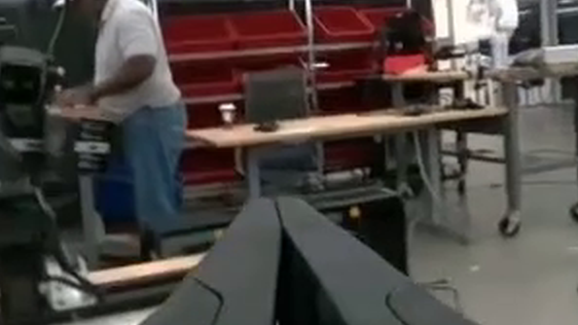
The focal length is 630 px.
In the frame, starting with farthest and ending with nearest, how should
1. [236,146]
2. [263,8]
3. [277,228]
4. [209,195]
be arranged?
[263,8] > [209,195] > [236,146] > [277,228]

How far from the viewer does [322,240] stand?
0.292 feet

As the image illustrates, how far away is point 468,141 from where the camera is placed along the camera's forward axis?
4.212 m

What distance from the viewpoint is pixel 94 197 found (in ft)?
9.641

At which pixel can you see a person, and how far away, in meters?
[127, 109], 2.663 meters

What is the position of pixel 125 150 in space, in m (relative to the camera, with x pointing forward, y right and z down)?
(2.744, -0.727, -0.052)

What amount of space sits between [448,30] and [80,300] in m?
3.733

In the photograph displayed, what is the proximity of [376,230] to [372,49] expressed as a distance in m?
1.885

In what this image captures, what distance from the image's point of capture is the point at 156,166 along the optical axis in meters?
2.712

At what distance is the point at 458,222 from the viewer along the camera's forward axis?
387.9cm

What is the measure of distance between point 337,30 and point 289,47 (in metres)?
0.353

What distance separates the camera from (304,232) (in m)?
0.092

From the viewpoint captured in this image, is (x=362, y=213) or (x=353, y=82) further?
(x=353, y=82)

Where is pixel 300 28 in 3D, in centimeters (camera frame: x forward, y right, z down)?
(404.1, 6.7, -86.4)

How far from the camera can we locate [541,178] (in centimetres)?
440.6

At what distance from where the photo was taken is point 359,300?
7.2 centimetres

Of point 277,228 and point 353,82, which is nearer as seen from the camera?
point 277,228

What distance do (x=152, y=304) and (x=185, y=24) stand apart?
3.269m
